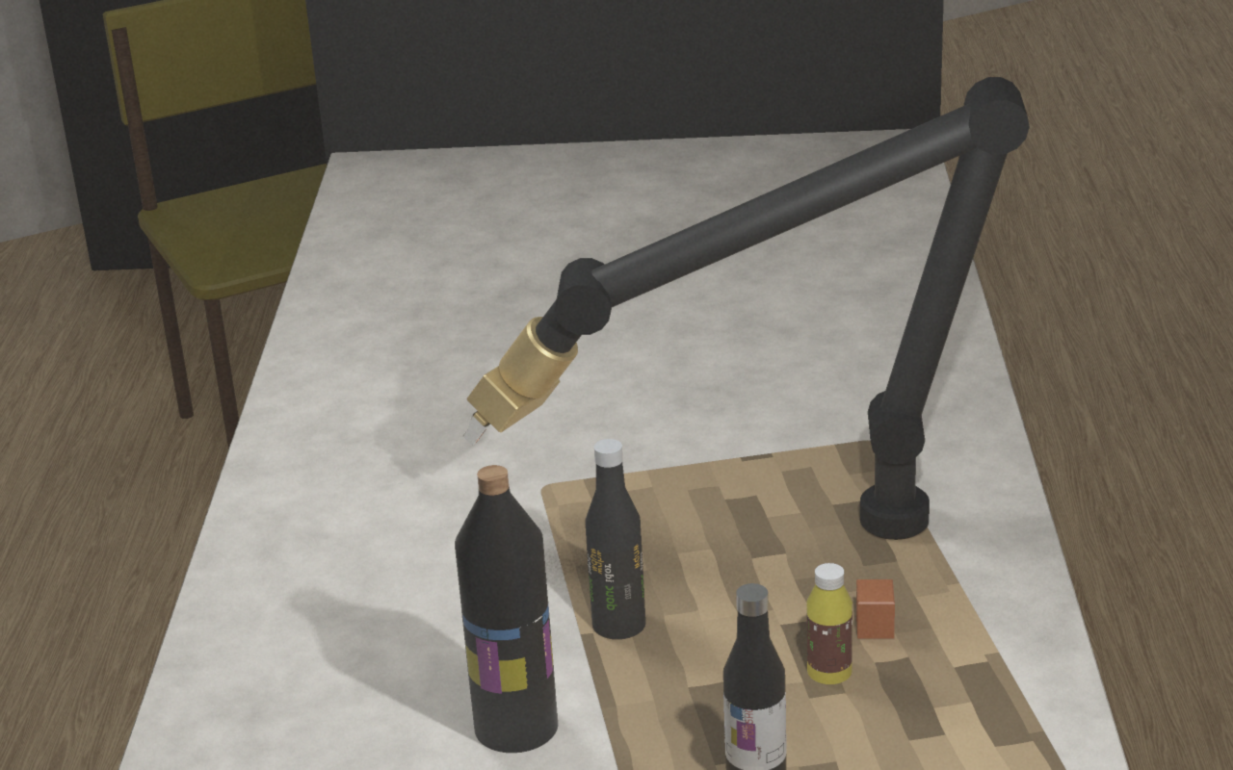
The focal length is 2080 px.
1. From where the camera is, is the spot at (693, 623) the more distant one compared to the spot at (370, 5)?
no
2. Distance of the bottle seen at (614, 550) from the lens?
7.3 ft
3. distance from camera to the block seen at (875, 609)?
7.4 ft
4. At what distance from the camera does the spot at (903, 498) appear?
8.0 ft
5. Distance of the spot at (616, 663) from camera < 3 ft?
no
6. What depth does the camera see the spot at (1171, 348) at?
13.9 ft
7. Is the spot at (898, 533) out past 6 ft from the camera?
yes
